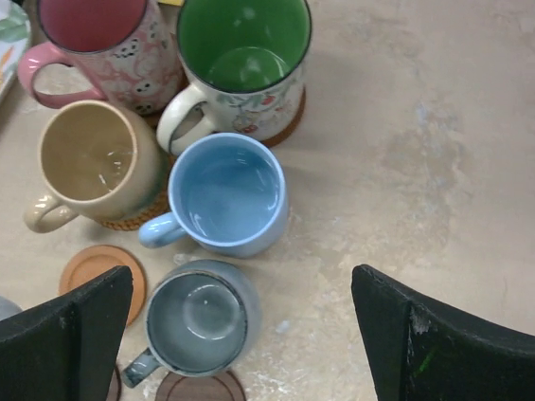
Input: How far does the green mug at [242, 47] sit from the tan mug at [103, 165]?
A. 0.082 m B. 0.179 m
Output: B
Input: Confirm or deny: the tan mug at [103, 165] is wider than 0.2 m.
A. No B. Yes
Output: A
